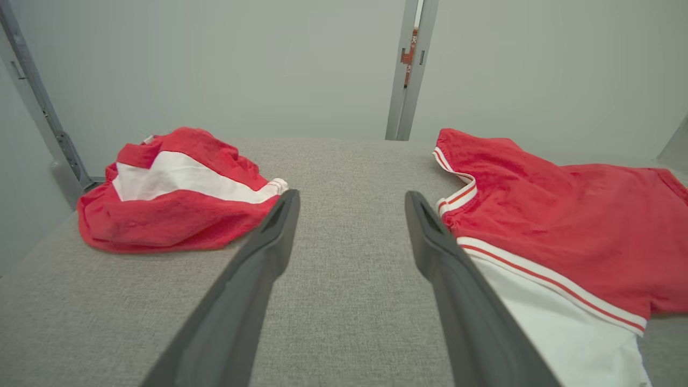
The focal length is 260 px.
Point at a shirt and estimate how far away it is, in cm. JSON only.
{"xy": [564, 226], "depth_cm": 25.8}
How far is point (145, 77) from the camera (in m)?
0.676
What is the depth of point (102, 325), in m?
0.181
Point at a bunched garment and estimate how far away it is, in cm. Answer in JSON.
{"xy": [177, 188], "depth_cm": 21.3}
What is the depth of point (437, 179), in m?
0.359
